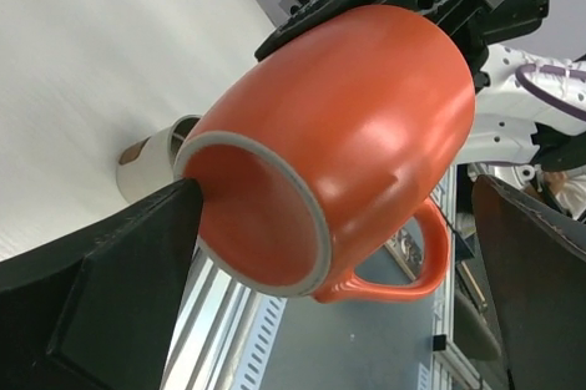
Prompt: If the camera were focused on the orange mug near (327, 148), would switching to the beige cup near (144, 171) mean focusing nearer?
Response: no

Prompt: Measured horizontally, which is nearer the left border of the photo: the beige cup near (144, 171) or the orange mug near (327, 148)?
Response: the beige cup

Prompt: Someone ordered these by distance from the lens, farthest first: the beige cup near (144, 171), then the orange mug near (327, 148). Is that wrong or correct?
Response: correct

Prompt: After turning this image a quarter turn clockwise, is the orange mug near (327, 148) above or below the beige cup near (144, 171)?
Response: below

